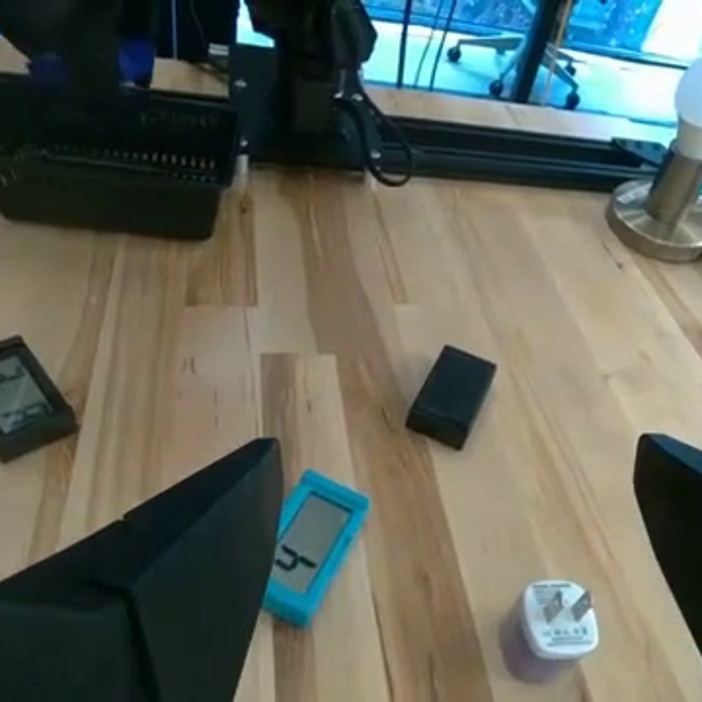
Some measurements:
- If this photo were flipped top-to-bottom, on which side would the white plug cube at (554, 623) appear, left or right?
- Right
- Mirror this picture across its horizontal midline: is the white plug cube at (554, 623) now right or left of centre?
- Right
